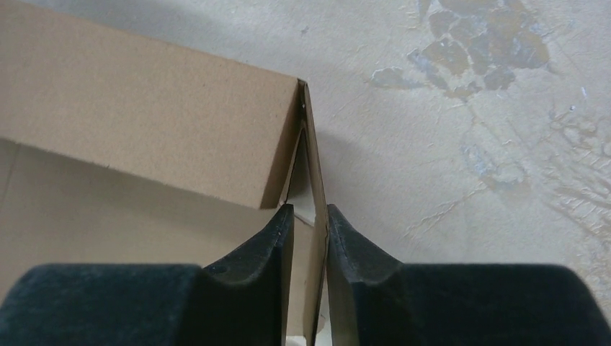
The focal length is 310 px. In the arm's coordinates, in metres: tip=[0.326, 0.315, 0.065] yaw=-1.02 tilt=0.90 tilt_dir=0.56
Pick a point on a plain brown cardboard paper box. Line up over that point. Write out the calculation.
Plain brown cardboard paper box: pixel (153, 129)
Going straight down, the gripper lands at: (310, 202)
Offset right in the picture ≈ -0.053 m
Offset up in the picture ≈ 0.032 m
Picture right, in the arm's axes = (cos(yaw), sin(yaw)) = (cos(-1.02), sin(-1.02)) = (0.523, -0.852)
Picture up, in the arm's axes = (-sin(yaw), cos(yaw)) = (0.852, 0.523)
Move = offset right · picture right + offset up · picture up = -0.053 · (0.523, -0.852) + 0.032 · (0.852, 0.523) = (0.000, 0.062) m
Goal = tip + move = (0.326, 0.315) + (0.000, 0.062) = (0.326, 0.377) m
Length of the move = √(0.000² + 0.062²) = 0.062 m
Lined up to begin with (within 0.02 m)? 0.062 ≥ 0.02, so no
